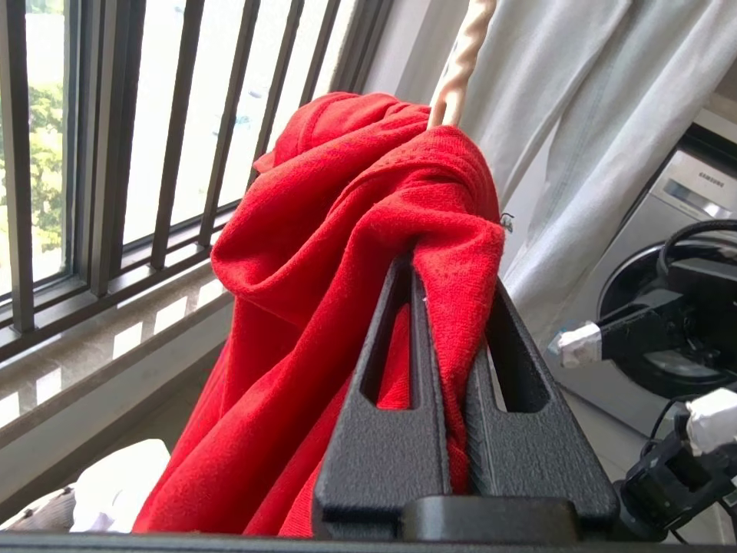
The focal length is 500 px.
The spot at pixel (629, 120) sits 68.1 cm from the camera.
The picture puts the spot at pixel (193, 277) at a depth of 110.3 cm.
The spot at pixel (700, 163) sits 122.6 cm from the camera.
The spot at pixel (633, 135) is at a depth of 67.9 cm.
